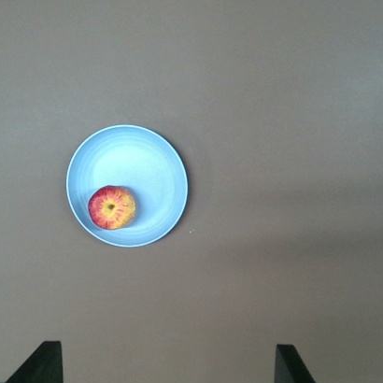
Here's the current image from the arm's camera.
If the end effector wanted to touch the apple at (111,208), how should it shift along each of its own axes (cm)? Left: 11.6 cm, up: 5.9 cm, forward: 40.5 cm.
